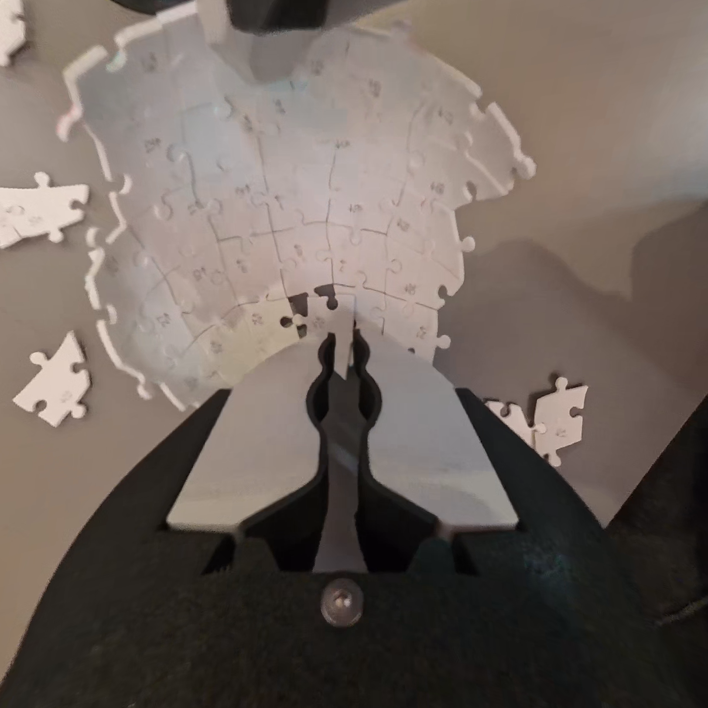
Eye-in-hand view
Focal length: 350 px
**Okay, the point at x=476, y=445 versus the point at x=651, y=361: which one's closer to the camera? Return JSON.**
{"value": "point at x=476, y=445"}

**Q: distance between the point at x=433, y=416 and the point at x=197, y=180, in centimetres? Return JSON.**
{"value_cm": 10.8}

**Is the point at x=197, y=180 in excess of 30 centimeters from the lens? Return JSON.**
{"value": false}

